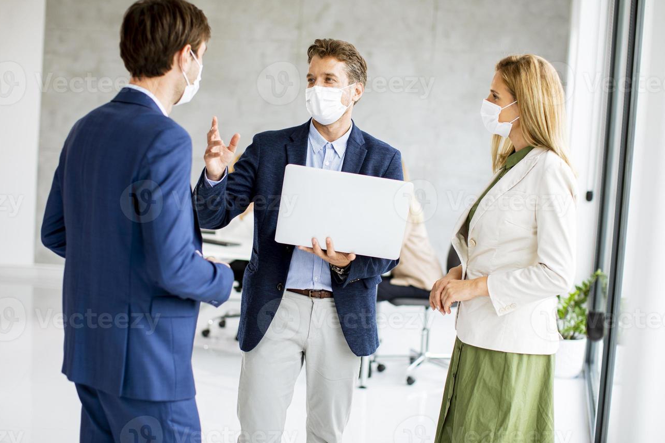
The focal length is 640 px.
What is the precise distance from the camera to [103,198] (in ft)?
4.75

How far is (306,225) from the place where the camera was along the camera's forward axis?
75.4 inches

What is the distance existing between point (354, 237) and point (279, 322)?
1.32ft

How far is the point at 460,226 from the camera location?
7.10 ft

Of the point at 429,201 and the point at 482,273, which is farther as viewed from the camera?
the point at 429,201

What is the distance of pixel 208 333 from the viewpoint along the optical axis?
4910 millimetres

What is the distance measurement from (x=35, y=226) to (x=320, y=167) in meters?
5.37

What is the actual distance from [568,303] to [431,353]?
101 cm

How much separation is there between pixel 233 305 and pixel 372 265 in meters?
3.98

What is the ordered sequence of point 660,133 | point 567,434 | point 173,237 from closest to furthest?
point 173,237 → point 660,133 → point 567,434

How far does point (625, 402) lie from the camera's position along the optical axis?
2.59 metres

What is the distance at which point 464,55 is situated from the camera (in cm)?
655

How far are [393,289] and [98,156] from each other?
3177mm

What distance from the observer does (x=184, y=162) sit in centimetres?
148

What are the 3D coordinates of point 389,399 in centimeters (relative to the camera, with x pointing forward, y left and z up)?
(389, -35, -108)

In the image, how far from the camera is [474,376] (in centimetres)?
199

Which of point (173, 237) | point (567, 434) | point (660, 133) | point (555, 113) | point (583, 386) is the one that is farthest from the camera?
point (583, 386)

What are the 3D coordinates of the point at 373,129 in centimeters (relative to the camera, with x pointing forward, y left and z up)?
(667, -42, 96)

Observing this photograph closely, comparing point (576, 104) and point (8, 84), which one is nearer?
point (576, 104)

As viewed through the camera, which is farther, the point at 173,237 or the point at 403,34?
the point at 403,34

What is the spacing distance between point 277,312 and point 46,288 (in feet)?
16.2

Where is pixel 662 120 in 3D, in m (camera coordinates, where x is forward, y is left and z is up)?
(2.25, -1.15, 0.35)

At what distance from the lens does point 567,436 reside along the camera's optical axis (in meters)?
3.47
